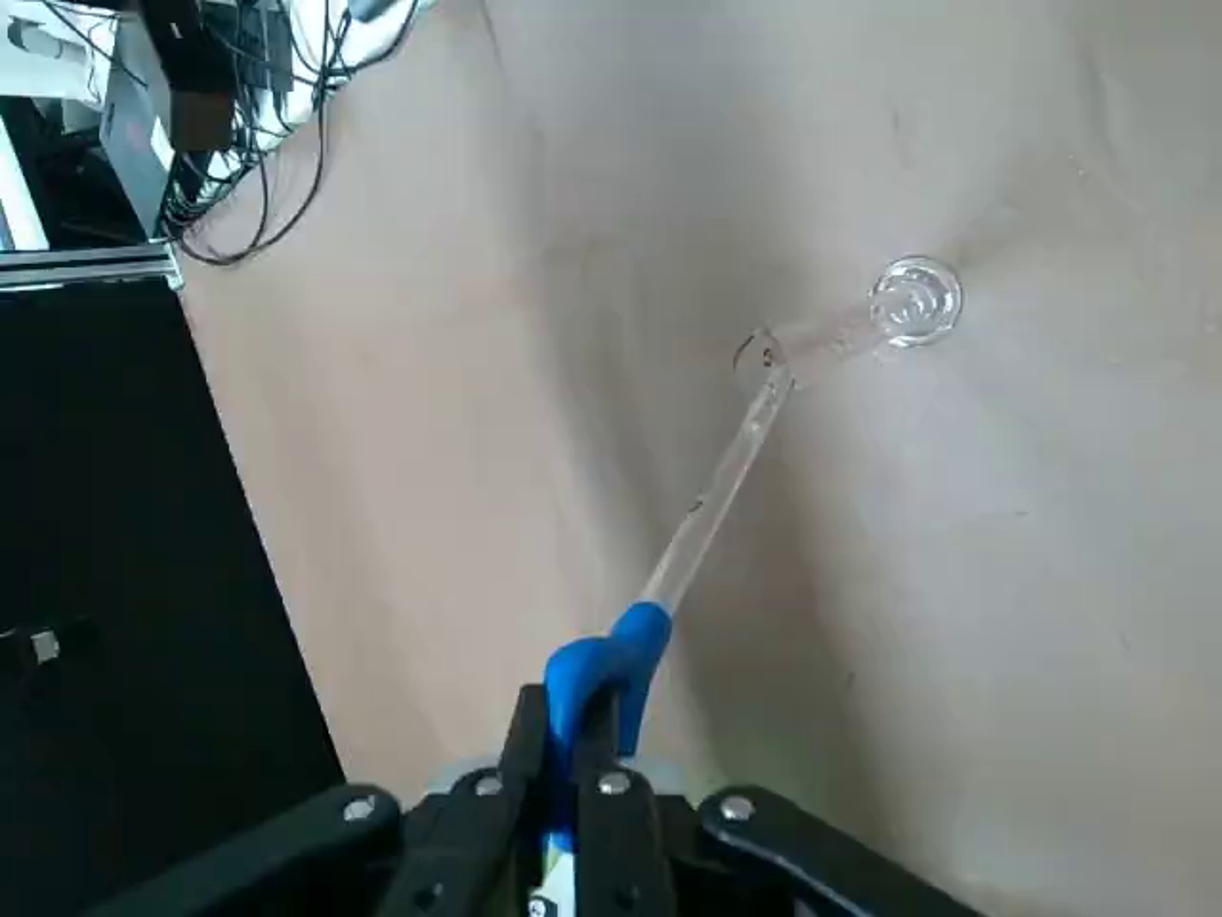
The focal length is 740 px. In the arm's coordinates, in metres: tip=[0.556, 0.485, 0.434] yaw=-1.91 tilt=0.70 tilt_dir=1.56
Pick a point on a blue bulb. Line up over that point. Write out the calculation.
Blue bulb: pixel (598, 669)
Where the gripper would land: (1023, 375)
Offset right in the picture: about 0.005 m (as if seen from straight overhead; perspective puts the point's pixel left of the landing spot)
Offset up in the picture: about 0.013 m (as if seen from straight overhead; perspective puts the point's pixel below the landing spot)
Picture right, in the arm's axes = (cos(yaw), sin(yaw)) = (cos(-1.91), sin(-1.91)) = (-0.333, -0.943)
Picture up, in the arm's axes = (-sin(yaw), cos(yaw)) = (0.943, -0.333)
Move = offset right * picture right + offset up * picture up = 0.005 * (-0.333, -0.943) + 0.013 * (0.943, -0.333) = (0.011, -0.009) m
Target = tip + move = (0.556, 0.485) + (0.011, -0.009) = (0.567, 0.476) m
Length of the move = sqrt(0.011^2 + (-0.009)^2) = 0.014 m
Lined up already (within 0.02 m)? 0.014 < 0.02, so yes
